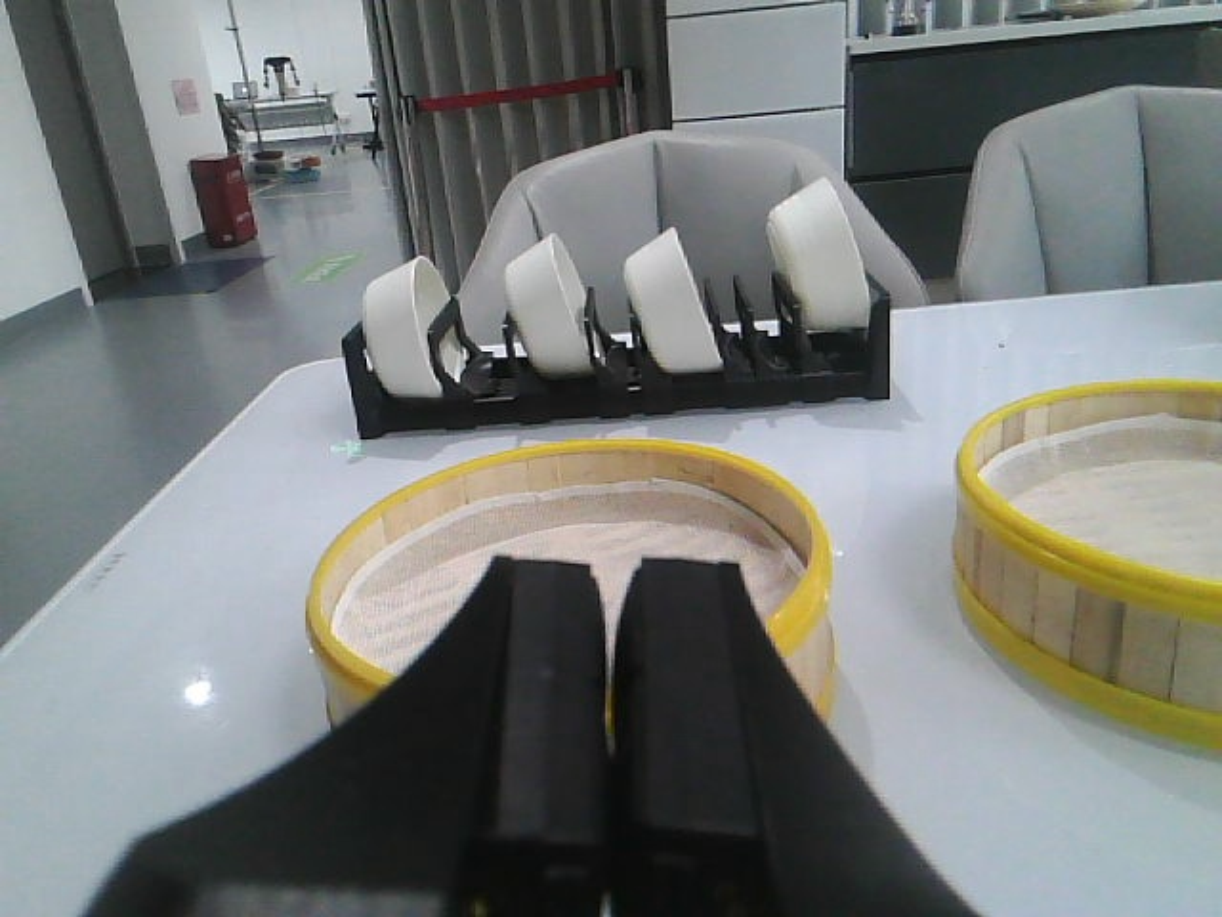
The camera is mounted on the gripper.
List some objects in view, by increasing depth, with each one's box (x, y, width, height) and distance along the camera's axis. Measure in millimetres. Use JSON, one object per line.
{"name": "round yellow-rimmed tray", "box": [953, 380, 269, 369], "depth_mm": 359}
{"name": "round yellow-rimmed tray", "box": [307, 439, 527, 283], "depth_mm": 461}
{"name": "white cup", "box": [624, 227, 100, 147], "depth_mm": 680}
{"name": "white cup", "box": [766, 178, 105, 153], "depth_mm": 680}
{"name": "white cup", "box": [363, 256, 103, 141], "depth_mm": 697}
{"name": "white cup", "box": [504, 233, 90, 145], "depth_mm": 698}
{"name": "black dish rack", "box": [342, 273, 550, 166], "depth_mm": 721}
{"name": "gray chair", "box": [458, 132, 470, 210], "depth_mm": 1039}
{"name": "gray chair", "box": [957, 86, 265, 216], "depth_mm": 1044}

